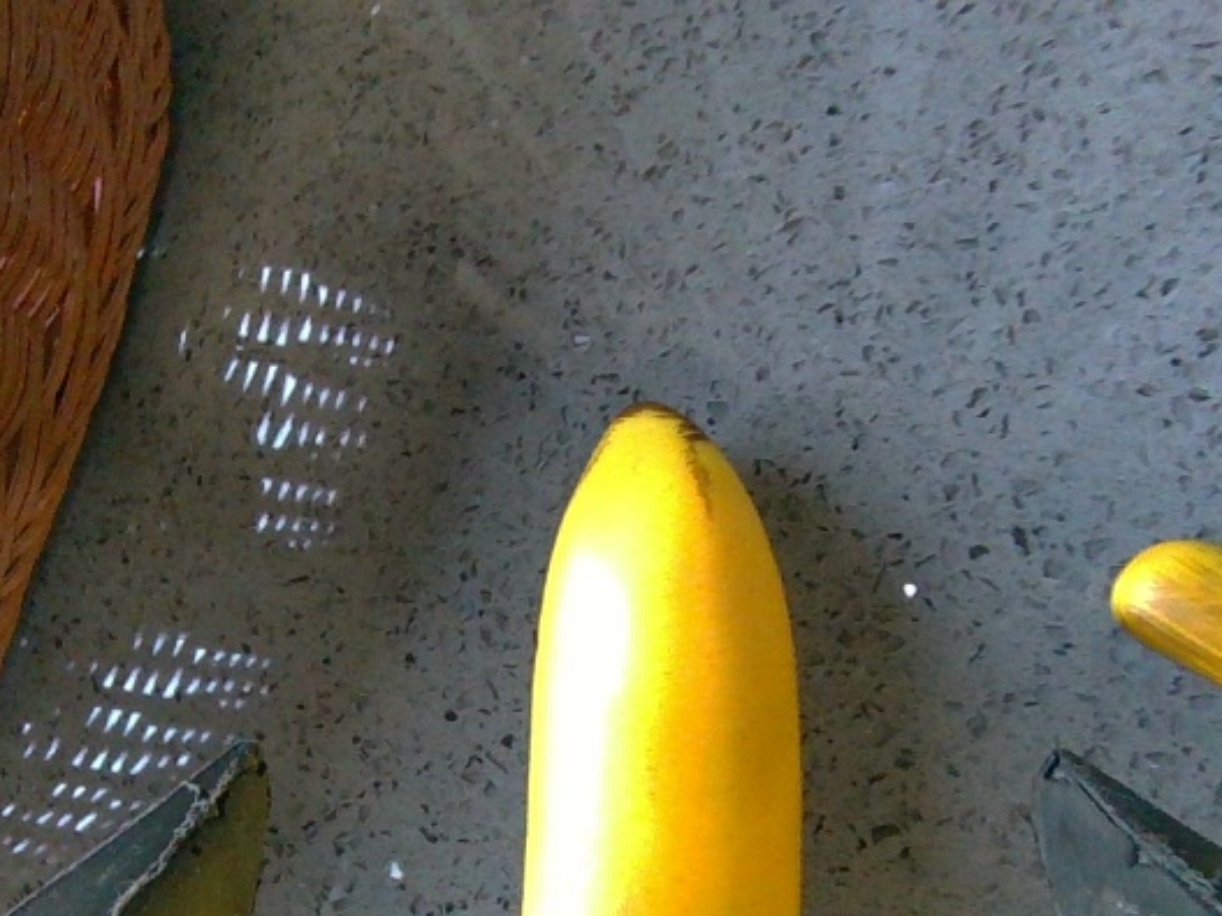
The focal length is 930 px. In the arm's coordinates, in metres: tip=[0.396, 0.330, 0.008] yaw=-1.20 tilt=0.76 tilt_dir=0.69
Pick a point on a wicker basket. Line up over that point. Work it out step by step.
Wicker basket: pixel (1, 126)
Going straight down, the gripper lands at: (677, 770)
Error right in the picture ≈ -0.100 m
Error up in the picture ≈ 0.094 m
Picture right, in the arm's axes = (cos(yaw), sin(yaw)) = (cos(-1.20), sin(-1.20)) = (0.362, -0.932)
Picture up, in the arm's axes = (-sin(yaw), cos(yaw)) = (0.932, 0.362)
Move = error right × picture right + error up × picture up = -0.100 × (0.362, -0.932) + 0.094 × (0.932, 0.362) = (0.051, 0.127) m
Goal = tip + move = (0.396, 0.330) + (0.051, 0.127) = (0.447, 0.457) m
Distance to move = √(0.051² + 0.127²) = 0.137 m
Lined up already (within 0.02 m)? 0.137 ≥ 0.02, so no
